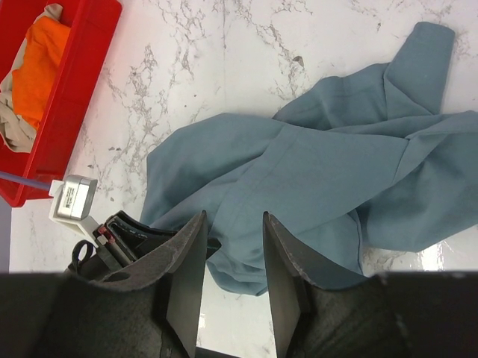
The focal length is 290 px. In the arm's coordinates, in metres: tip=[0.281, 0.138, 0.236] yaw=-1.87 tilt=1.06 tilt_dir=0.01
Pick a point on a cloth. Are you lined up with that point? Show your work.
Cloth: pixel (359, 164)
Where the gripper would land if lowered vertically: (310, 216)
Offset right in the image: about 0.045 m
Offset up in the image: about 0.048 m
Image right, in the arm's axes = (cos(yaw), sin(yaw)) = (cos(-1.87), sin(-1.87)) = (-0.295, -0.956)
Image up, in the arm's axes = (-sin(yaw), cos(yaw)) = (0.956, -0.295)
Move = offset right * image right + offset up * image up = 0.045 * (-0.295, -0.956) + 0.048 * (0.956, -0.295) = (0.033, -0.057) m
Goal = tip + move = (0.281, 0.138) + (0.033, -0.057) = (0.314, 0.081) m
Length of the move = sqrt(0.033^2 + (-0.057)^2) = 0.066 m
Lined up (within 0.02 m)? 0.066 >= 0.02, so no
